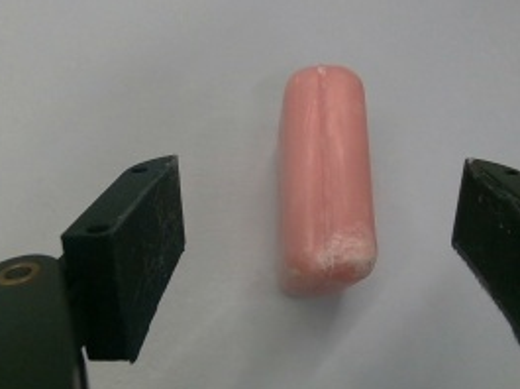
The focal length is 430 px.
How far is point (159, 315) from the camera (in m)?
0.168
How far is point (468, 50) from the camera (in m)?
0.224
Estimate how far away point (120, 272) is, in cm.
7.5
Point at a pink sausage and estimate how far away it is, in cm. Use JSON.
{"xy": [328, 228], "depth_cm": 13.1}
